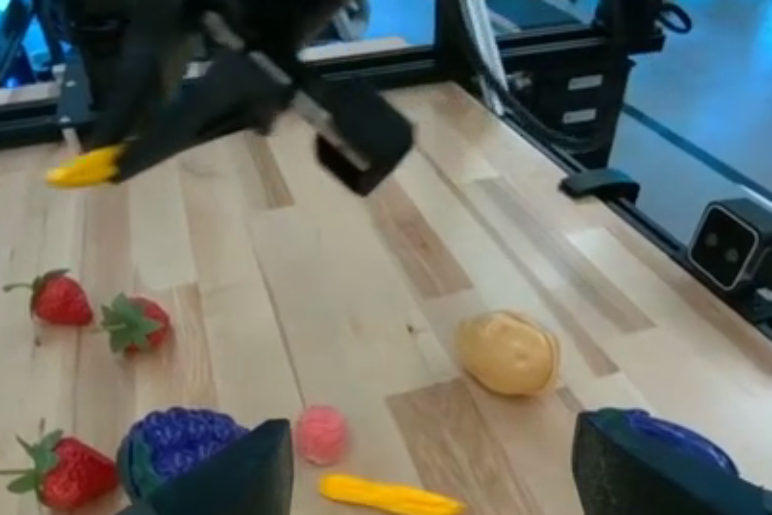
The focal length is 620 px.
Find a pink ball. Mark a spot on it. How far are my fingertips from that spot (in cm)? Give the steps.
Where the fingertips would meet: at (430, 444), depth ~ 11.0 cm
Pink ball: at (321, 431), depth ~ 30.3 cm
Forward = object depth - fingertip depth = 30.3 - 11.0 = 19.3 cm
Right of the fingertips ~ -3.5 cm
Down from the fingertips ~ 2.8 cm
Total distance = sqrt(forward**2 + right**2 + down**2) = sqrt(19.3**2 + (-3.5)**2 + 2.8**2) = 19.8 cm
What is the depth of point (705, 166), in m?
2.412
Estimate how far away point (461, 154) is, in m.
0.569
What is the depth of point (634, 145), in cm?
256.4
